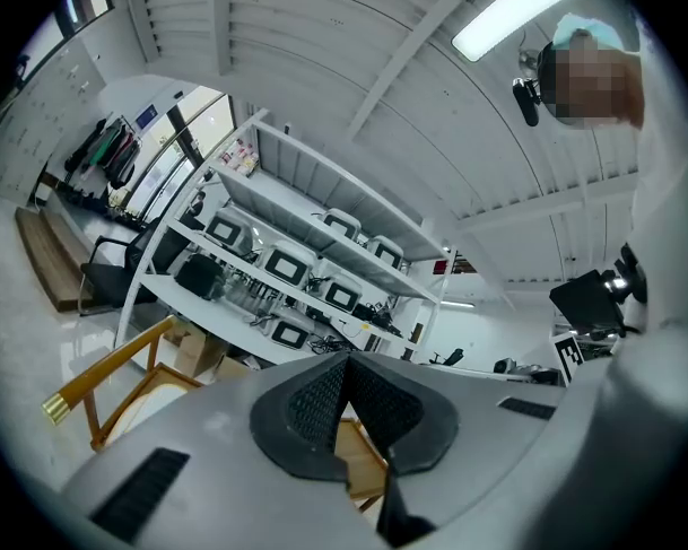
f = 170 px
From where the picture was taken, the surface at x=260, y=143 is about 107.4 centimeters away.
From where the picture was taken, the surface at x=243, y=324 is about 105.0 centimeters away.
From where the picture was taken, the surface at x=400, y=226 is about 137.9 centimeters away.
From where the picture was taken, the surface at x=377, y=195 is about 114.7 centimeters away.
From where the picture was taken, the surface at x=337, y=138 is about 168.9 centimeters away.
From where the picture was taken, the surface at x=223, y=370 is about 79.9 centimeters away.
